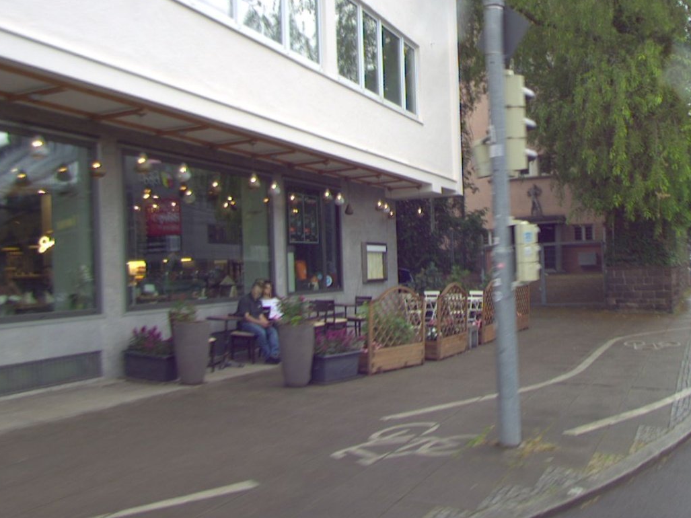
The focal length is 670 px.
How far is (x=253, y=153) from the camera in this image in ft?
37.6

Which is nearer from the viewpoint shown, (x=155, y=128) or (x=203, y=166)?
(x=155, y=128)

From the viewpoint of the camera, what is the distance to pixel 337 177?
47.8 ft

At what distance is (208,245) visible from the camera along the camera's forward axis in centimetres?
1654

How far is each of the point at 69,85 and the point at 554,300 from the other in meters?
19.0

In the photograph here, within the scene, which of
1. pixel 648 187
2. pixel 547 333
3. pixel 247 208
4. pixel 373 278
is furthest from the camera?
pixel 648 187

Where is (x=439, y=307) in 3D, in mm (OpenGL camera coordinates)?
(1487, -725, -10395)

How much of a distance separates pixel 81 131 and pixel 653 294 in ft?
53.0

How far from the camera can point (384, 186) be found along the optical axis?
16597 millimetres

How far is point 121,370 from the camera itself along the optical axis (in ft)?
29.9

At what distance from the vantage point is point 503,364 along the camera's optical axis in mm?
9742

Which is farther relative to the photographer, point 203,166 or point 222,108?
point 203,166

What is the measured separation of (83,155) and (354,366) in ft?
14.3

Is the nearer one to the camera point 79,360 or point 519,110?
point 519,110

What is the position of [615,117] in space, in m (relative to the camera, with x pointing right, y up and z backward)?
(6.76, 3.40, -16.10)

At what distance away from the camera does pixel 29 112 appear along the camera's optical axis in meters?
8.03

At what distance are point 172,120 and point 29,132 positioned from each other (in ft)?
5.77

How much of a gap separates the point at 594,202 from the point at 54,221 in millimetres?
14643

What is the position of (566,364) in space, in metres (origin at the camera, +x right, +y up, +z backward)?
(3.31, -1.51, -9.71)

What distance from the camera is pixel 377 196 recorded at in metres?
16.3

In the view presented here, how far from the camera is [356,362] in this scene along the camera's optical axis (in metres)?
9.08

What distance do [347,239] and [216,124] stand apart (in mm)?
5993

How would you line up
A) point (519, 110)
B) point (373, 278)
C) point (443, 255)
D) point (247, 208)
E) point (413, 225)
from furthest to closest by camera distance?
1. point (413, 225)
2. point (443, 255)
3. point (373, 278)
4. point (247, 208)
5. point (519, 110)
